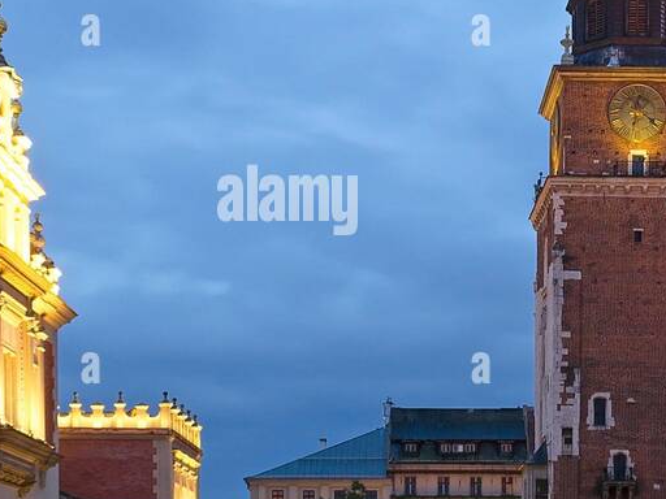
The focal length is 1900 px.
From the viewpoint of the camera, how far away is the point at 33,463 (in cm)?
5726

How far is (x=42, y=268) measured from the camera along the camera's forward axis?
206 ft

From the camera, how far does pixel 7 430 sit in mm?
52951

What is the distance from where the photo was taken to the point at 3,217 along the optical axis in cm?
5778

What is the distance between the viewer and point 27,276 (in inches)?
2324
